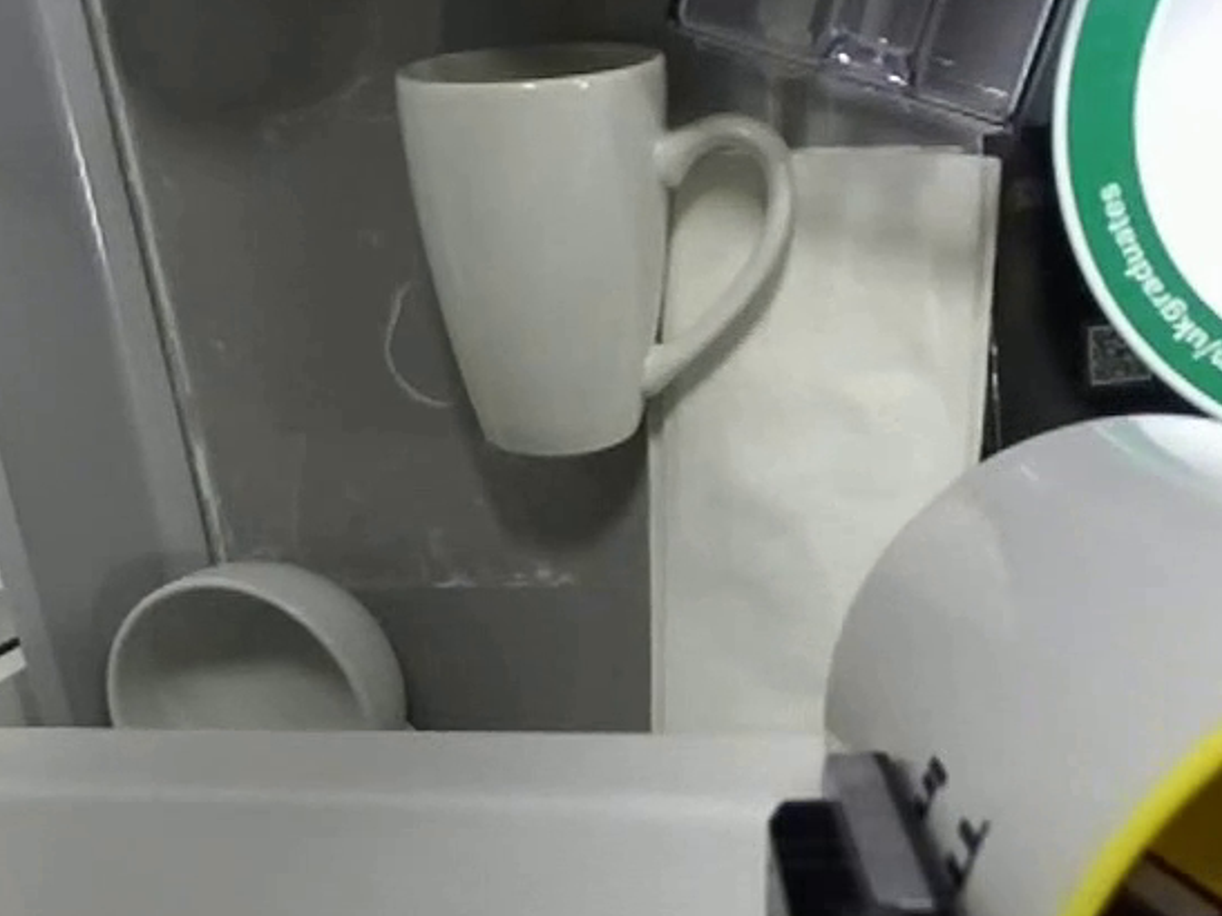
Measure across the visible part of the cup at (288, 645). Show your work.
Actual span: about 9.2 cm
Endpoints: (112, 645), (392, 645)
Apparent span = 392 - 112 = 280 px
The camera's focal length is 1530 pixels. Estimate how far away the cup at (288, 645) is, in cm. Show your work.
Depth = focal length * actual span / apparent span = 1530 * 9.2 / 280 = 50.3 cm
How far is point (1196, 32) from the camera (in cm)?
35.2
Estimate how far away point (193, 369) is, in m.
0.51
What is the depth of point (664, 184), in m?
0.41
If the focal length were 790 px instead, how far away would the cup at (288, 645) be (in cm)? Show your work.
Depth = focal length * actual span / apparent span = 790 * 9.2 / 280 = 26.0 cm
